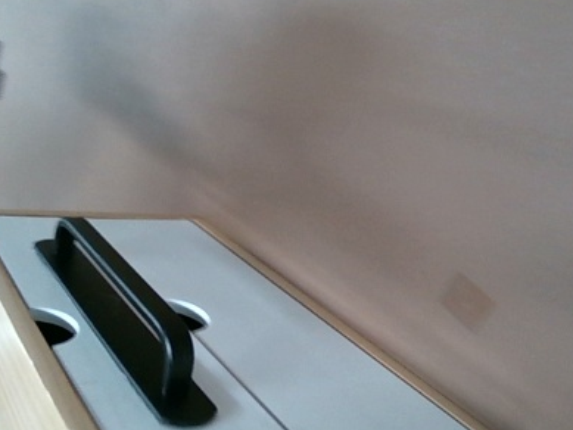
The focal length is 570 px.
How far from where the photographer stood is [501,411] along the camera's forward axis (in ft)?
0.95

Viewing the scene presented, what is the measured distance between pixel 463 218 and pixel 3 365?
0.26 meters

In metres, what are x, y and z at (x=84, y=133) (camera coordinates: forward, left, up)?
(0.714, 0.253, 0.102)

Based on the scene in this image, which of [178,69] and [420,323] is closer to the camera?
[420,323]

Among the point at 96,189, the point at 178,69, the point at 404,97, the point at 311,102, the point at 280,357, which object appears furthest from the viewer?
the point at 96,189

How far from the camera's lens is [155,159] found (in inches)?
22.82

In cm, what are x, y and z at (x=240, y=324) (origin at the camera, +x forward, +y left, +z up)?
(33.8, 2.7, -6.6)

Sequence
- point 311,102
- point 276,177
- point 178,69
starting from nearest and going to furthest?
1. point 311,102
2. point 276,177
3. point 178,69

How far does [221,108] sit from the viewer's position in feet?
1.61

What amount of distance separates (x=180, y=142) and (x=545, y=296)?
1.195 feet

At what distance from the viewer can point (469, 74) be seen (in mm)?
310

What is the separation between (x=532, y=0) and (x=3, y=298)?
1.015 feet

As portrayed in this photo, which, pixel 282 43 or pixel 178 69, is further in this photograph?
pixel 178 69

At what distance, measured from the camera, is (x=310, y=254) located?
402 millimetres

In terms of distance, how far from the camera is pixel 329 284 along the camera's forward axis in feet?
1.26

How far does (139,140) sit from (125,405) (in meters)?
0.41

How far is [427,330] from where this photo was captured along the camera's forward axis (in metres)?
0.33

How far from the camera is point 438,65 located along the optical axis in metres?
0.33

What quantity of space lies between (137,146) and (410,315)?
0.38 m

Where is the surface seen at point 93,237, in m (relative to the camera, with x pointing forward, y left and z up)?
(0.332, 0.114, -0.014)

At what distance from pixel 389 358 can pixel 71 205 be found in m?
0.55

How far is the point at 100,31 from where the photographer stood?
2.224 feet

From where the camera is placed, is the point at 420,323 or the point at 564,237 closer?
the point at 564,237
